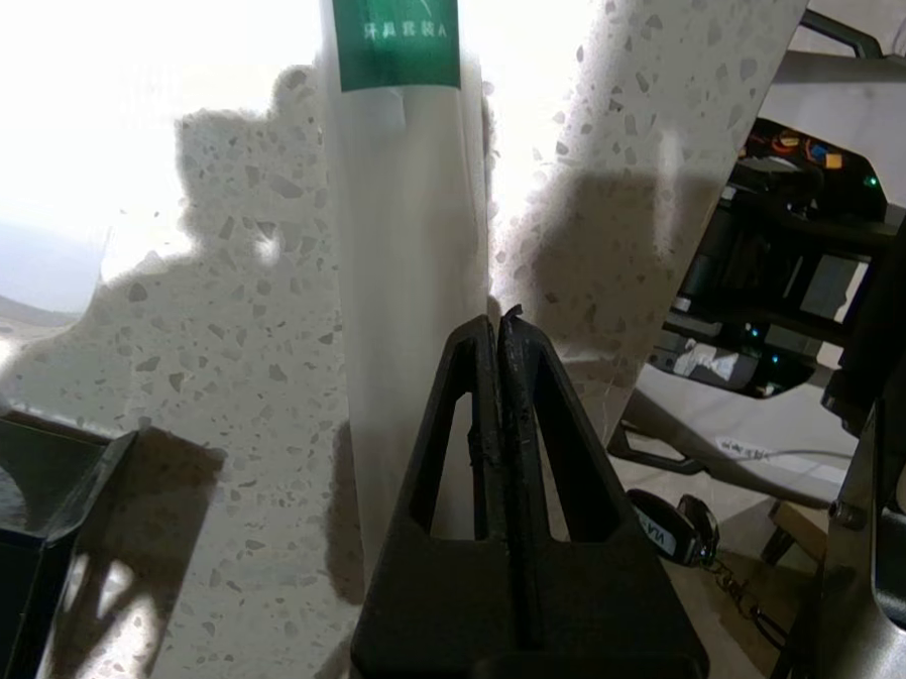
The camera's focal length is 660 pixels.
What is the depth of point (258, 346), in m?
0.150
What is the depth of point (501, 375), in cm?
11.6
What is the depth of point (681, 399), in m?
0.850
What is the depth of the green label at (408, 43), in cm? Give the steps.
True size: about 2.3 cm
Edge pixels: (337, 45), (458, 42)
Apparent size = sqrt((458 - 337)^2 + (45 - 42)^2) = 121 px
Distance = focal length * true size / apparent size = 660 * 2.3 / 121 = 12.5 cm
